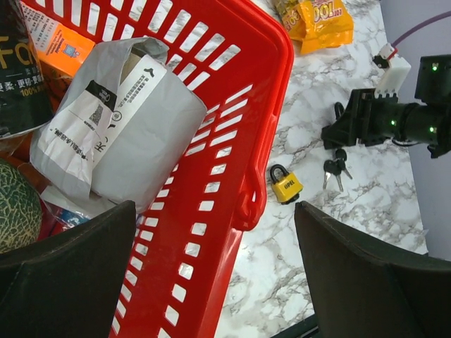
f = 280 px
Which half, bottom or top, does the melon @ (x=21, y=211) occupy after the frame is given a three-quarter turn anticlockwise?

Top

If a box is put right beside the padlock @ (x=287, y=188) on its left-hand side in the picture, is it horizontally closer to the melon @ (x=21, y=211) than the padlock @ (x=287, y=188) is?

Yes

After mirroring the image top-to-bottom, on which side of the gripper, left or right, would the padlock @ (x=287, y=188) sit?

Right

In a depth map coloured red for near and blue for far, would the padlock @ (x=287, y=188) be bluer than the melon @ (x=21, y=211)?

Yes

